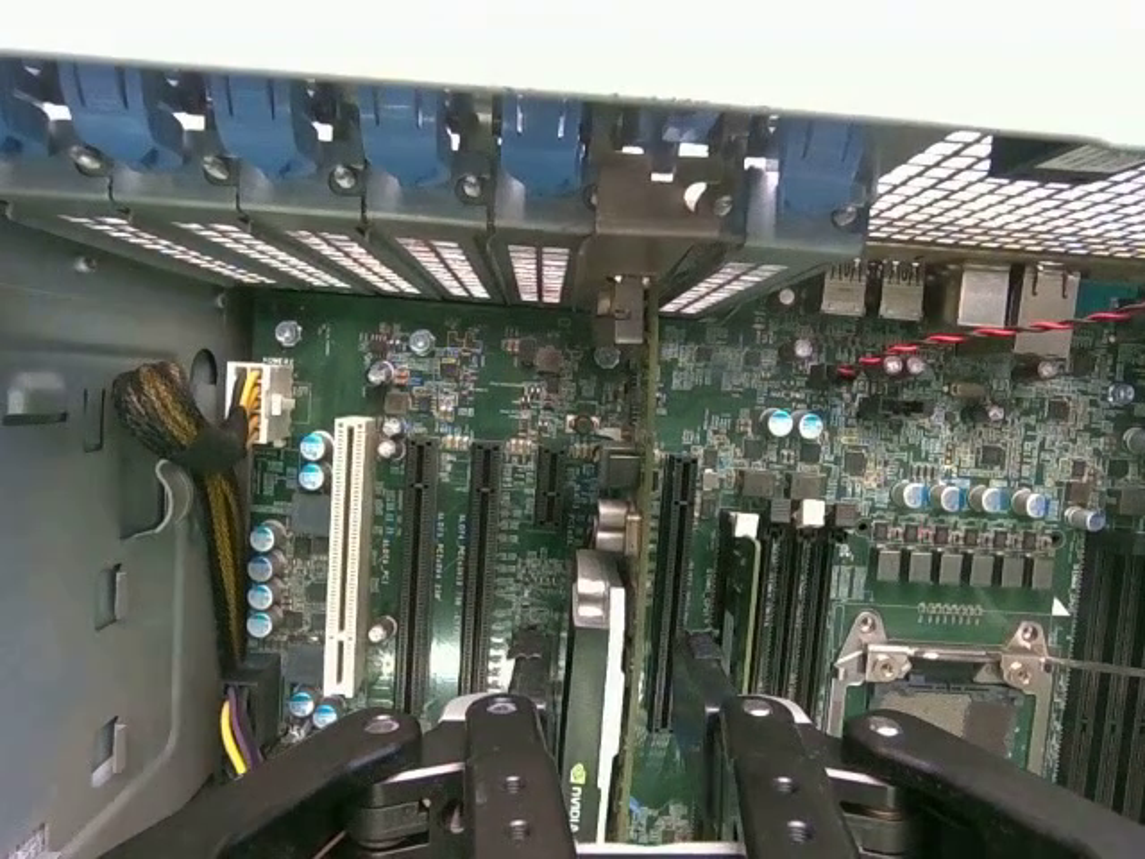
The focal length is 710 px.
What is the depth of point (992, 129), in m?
0.076
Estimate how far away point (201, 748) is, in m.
0.216
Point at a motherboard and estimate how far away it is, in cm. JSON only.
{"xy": [877, 510], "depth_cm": 23.3}
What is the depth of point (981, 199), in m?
0.149
